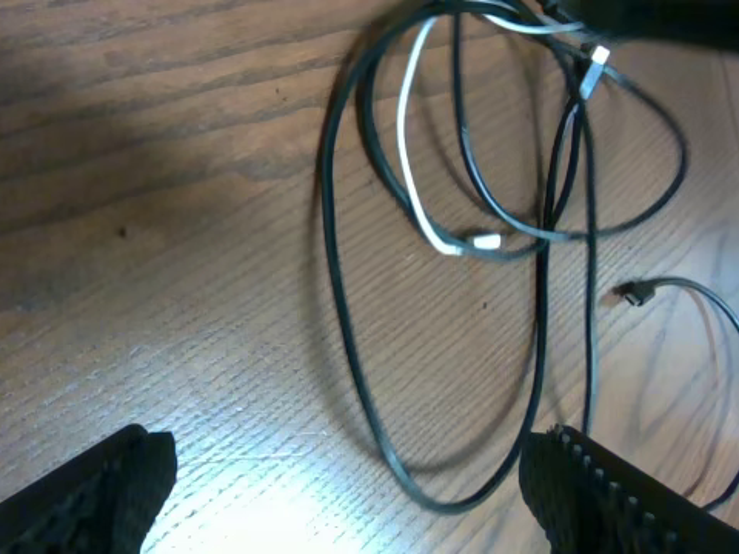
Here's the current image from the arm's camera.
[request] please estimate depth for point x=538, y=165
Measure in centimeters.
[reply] 26.4 cm.
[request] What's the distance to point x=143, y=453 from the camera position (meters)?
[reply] 0.087 m.
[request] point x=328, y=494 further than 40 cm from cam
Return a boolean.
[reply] False
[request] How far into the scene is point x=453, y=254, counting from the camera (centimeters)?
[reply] 22.8 cm.
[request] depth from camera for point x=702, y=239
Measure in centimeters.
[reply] 35.9 cm.
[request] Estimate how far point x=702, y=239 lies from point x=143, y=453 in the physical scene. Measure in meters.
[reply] 0.391 m.
